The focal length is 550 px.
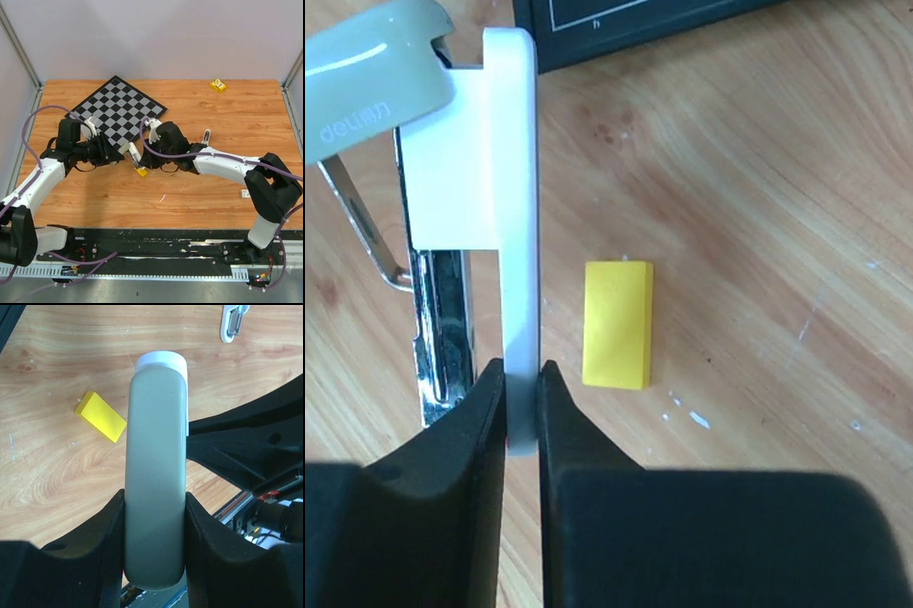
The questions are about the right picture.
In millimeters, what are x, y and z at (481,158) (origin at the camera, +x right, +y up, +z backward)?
(-26, 29, -109)

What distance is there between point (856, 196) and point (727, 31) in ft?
0.26

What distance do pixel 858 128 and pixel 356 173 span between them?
228 millimetres

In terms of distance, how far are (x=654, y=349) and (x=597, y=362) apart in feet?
0.08

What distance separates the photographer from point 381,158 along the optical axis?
0.865 feet

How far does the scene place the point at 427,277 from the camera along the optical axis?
12.1 cm

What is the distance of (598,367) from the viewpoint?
0.22 metres

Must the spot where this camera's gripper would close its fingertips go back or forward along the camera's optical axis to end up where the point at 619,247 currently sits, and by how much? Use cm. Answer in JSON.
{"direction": "forward", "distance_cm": 8.0}

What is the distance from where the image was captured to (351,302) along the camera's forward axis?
270mm

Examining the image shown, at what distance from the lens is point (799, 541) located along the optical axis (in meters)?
0.03

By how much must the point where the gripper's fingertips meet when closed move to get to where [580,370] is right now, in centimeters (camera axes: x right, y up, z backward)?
(1.0, -1.0, -8.6)

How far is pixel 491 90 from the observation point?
0.10 metres

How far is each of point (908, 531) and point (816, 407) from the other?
0.05 metres

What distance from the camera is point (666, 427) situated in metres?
0.22

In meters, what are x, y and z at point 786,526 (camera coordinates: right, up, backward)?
(0.010, -0.013, -0.033)

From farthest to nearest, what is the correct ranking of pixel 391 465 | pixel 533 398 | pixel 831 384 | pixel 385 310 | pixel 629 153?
pixel 385 310
pixel 629 153
pixel 831 384
pixel 533 398
pixel 391 465

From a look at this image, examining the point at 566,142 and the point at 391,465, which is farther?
the point at 566,142

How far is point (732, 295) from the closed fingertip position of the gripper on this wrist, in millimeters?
99

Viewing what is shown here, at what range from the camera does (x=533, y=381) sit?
0.12 m

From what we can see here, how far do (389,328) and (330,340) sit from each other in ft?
0.13

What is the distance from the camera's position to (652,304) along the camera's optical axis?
0.22 meters

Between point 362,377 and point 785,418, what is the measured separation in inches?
7.88

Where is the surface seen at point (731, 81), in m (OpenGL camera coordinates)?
(0.046, 0.085, -0.214)

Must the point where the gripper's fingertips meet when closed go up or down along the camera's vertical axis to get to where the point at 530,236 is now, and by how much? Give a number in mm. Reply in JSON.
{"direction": "up", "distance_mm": 33}

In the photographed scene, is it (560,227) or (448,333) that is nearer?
(448,333)

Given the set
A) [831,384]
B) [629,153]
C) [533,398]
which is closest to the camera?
[533,398]

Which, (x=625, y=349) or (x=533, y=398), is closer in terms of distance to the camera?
(x=533, y=398)
